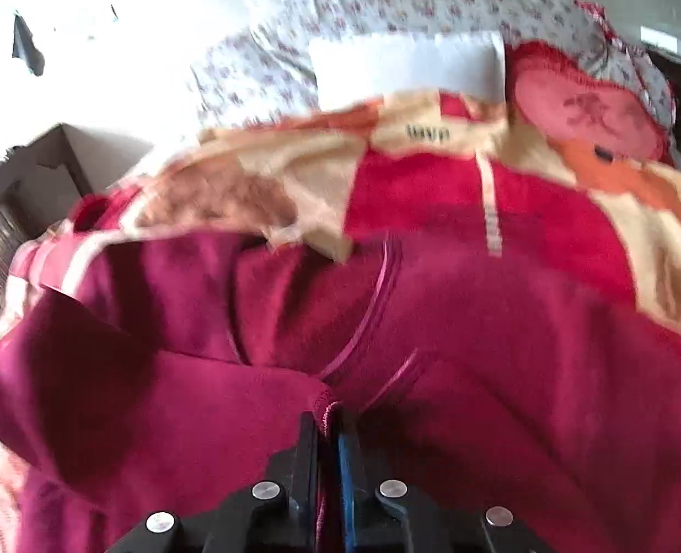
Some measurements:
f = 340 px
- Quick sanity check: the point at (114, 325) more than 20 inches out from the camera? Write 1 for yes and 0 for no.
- 0
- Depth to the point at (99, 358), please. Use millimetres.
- Approximately 159 millimetres.
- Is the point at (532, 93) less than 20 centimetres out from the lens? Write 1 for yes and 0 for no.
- 0
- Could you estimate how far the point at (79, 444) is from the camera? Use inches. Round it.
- I'd say 5 inches.
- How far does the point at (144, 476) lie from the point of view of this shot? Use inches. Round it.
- About 5 inches from the camera.
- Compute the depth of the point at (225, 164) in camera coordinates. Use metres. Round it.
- I'd estimate 0.33 metres.
